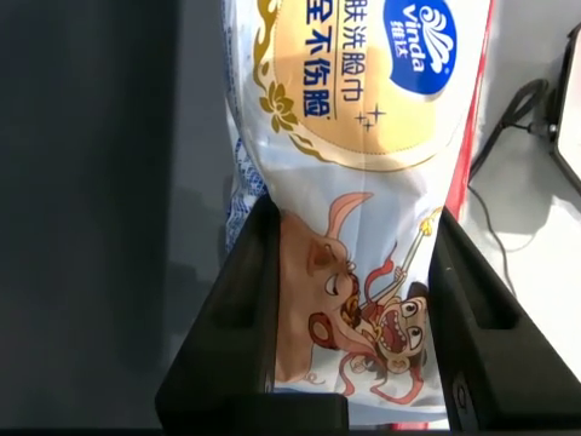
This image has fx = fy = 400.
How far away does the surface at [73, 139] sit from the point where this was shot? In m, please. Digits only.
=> 0.260
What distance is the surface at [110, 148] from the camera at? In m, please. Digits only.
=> 0.252
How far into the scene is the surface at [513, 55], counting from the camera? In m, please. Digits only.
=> 0.915
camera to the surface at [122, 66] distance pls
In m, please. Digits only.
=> 0.242
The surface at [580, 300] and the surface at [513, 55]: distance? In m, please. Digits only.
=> 0.621
